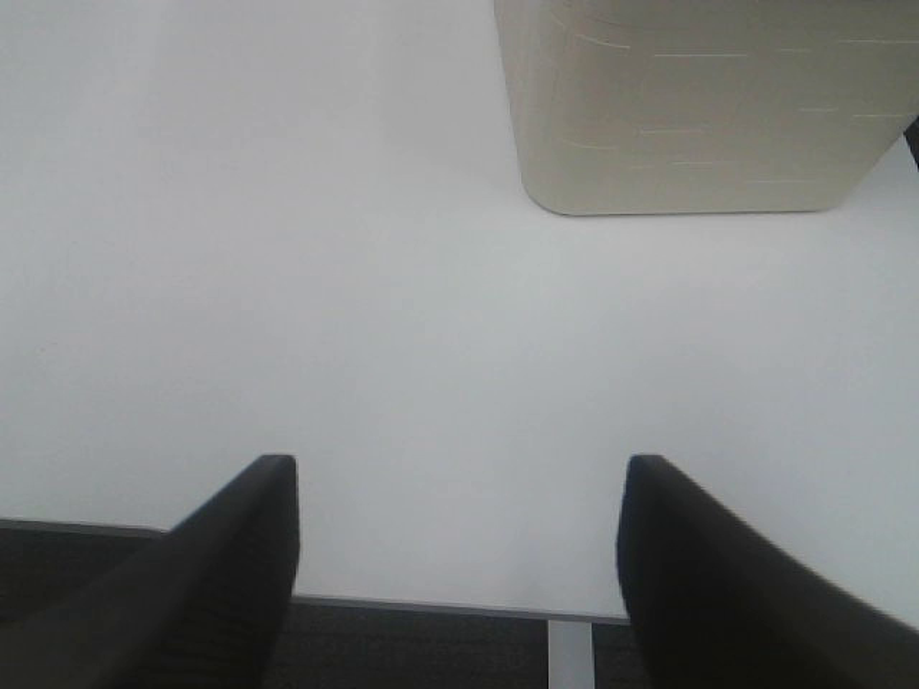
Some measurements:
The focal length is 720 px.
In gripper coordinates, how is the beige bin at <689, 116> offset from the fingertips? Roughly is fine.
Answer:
Move 5 inches to the right, 1 inch up and 11 inches forward.
